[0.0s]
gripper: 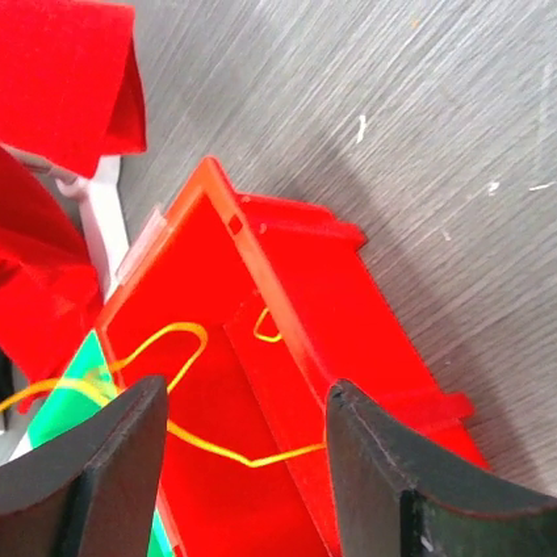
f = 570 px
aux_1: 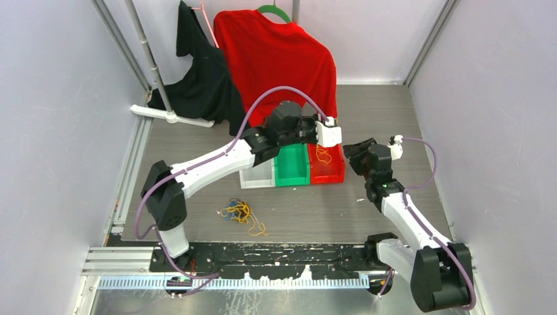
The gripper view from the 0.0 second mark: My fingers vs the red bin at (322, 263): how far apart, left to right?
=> 3.1 cm to the right.
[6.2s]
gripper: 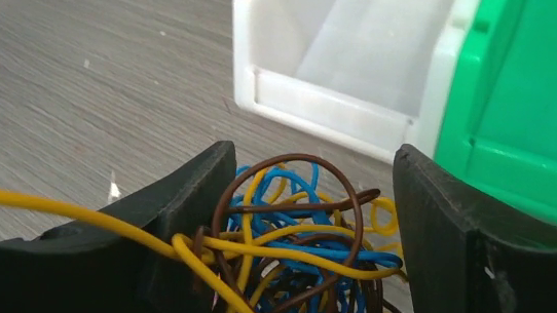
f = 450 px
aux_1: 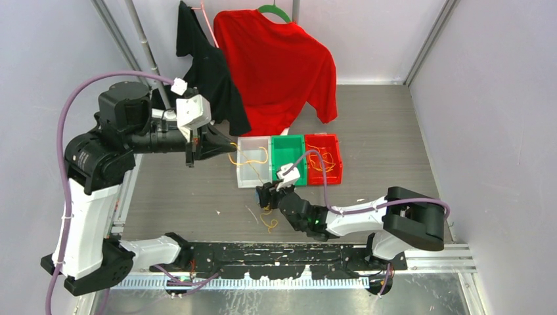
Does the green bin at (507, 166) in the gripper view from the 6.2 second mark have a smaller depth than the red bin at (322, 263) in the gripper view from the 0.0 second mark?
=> Yes.
